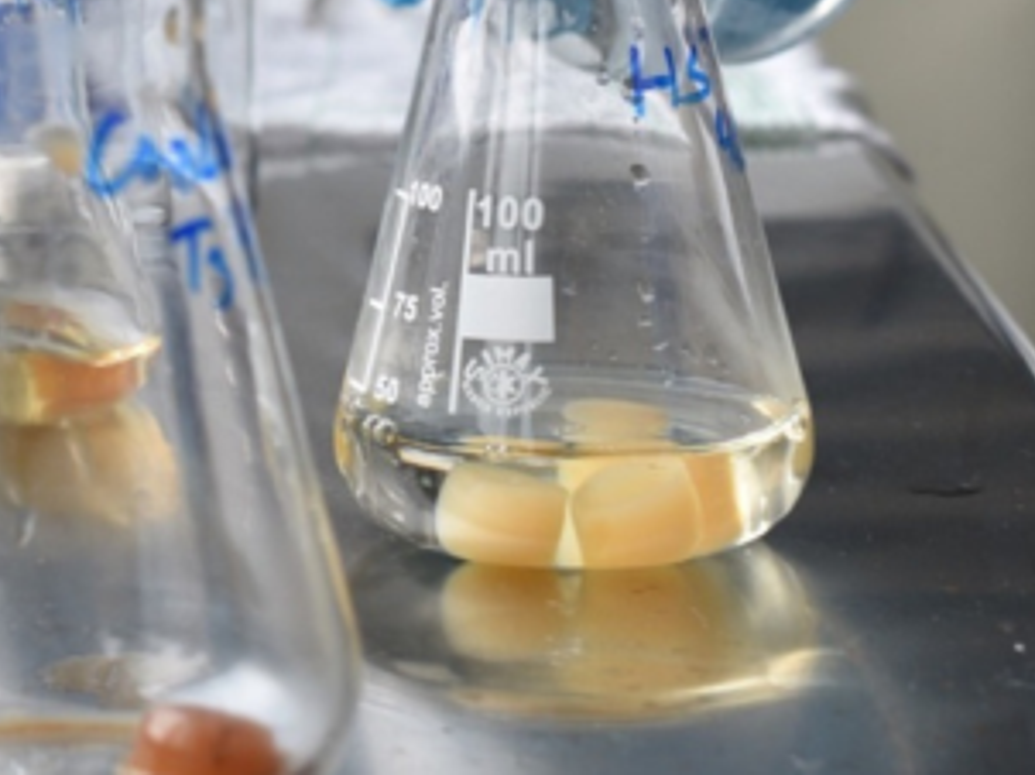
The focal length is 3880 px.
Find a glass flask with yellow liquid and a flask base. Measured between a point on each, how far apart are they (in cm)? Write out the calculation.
Glass flask with yellow liquid: pixel (570, 200), depth ≈ 50.3 cm
Flask base: pixel (587, 474), depth ≈ 49.4 cm
Offset across the image ≈ 3.5 cm
Depth offset = 50.3 - 49.4 = 0.9 cm
Distance = sqrt(offset across the image^2 + depth offset^2) = sqrt(3.5^2 + 0.9^2) = 3.6 cm
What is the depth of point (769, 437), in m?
0.504
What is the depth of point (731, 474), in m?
0.499
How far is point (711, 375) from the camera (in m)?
0.503
